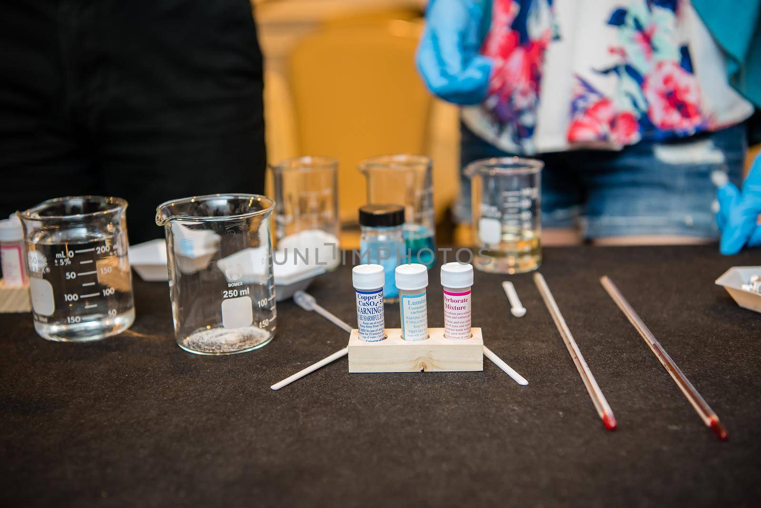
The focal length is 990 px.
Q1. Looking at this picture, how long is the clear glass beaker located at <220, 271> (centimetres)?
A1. about 9.8 cm

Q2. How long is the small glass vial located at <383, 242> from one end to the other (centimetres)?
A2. about 6.9 cm

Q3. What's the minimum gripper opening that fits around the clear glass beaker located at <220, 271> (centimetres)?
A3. about 6.3 cm

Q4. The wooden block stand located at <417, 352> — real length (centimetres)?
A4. about 7.7 cm

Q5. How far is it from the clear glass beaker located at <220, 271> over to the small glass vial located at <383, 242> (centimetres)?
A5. about 13.1 cm

